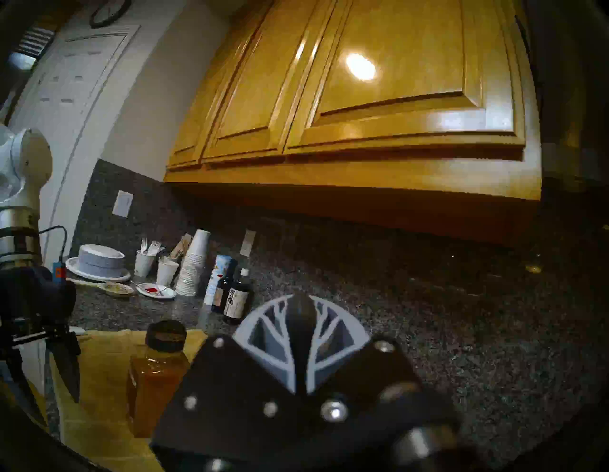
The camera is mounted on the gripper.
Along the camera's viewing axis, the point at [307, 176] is 0.451 m out.
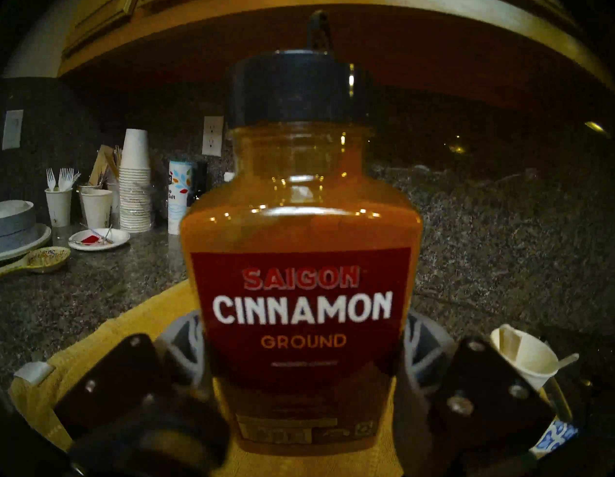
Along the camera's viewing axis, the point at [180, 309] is 0.355 m out.
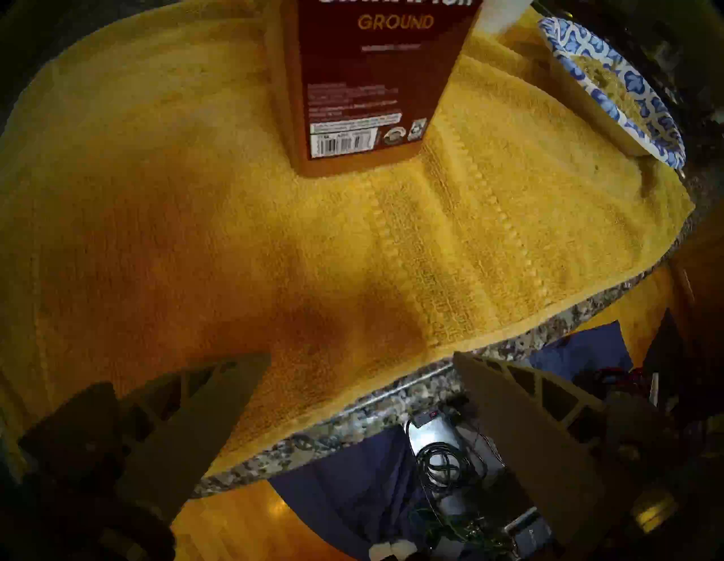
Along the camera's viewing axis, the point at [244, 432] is 0.109 m out.
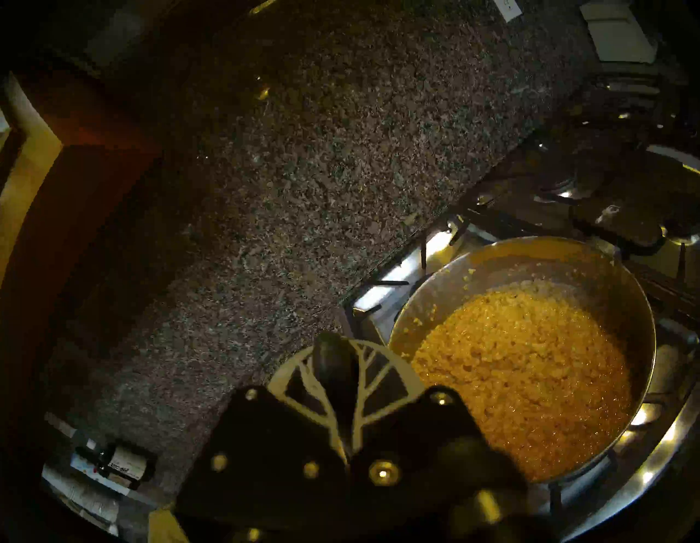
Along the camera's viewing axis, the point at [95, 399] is 0.554 m out.
